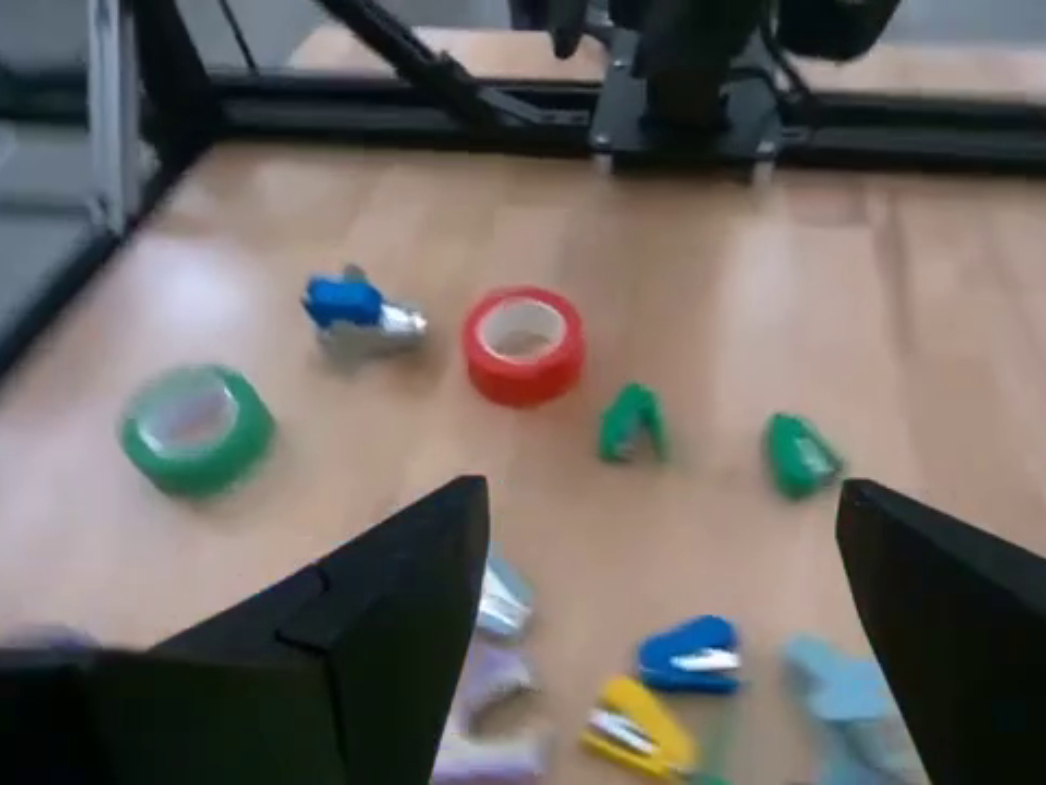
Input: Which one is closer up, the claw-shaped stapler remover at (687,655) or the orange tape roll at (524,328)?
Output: The claw-shaped stapler remover
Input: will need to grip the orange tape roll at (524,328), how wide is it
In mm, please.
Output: About 58 millimetres
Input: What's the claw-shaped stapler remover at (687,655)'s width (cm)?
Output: About 2.4 centimetres
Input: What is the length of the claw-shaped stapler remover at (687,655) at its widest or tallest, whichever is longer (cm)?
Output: About 3.7 centimetres
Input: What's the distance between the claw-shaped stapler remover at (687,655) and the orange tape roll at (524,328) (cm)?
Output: About 18.6 centimetres
